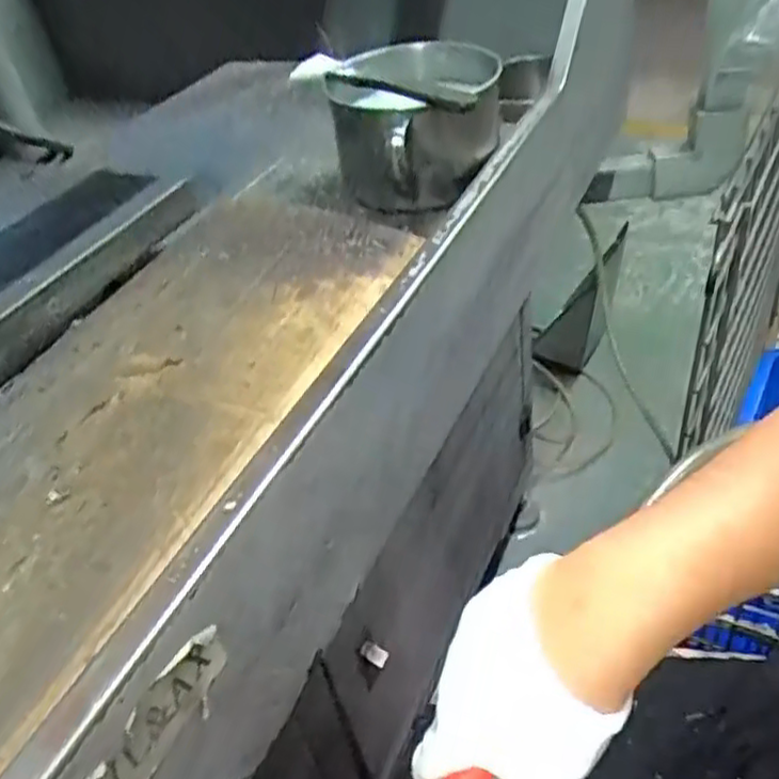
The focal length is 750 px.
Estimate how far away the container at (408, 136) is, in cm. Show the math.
Edge pixels: (289, 76), (501, 75)
Real size ≈ 16.2 cm
Size in pixels = √((501 − 289)² + (76 − 75)²) = 212 px
Distance = focal length × real size / size in pixels = 750 × 16.2 / 212 = 57.3 cm
